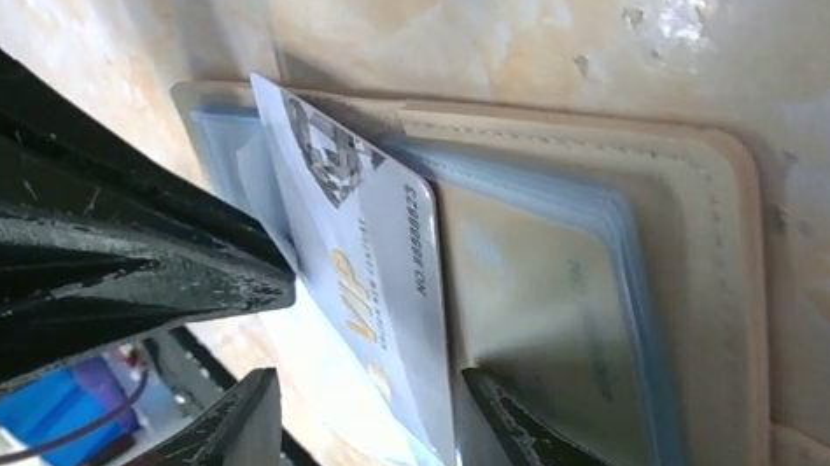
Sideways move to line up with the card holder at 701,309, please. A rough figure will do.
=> Right by 4 centimeters
